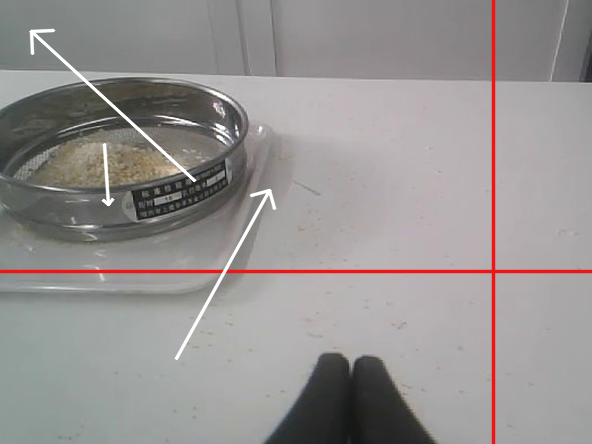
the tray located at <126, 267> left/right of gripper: left
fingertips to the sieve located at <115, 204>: 32.8 centimeters
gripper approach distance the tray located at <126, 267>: 27.5 centimeters
